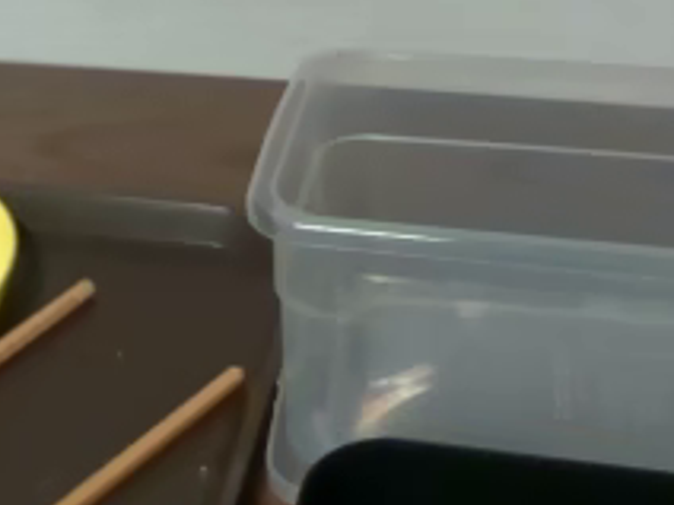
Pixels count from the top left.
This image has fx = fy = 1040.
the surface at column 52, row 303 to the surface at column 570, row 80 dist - 220 millimeters.
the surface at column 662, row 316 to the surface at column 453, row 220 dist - 139 millimeters.
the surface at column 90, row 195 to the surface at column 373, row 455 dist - 240 millimeters.
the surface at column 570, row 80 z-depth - 383 millimeters.
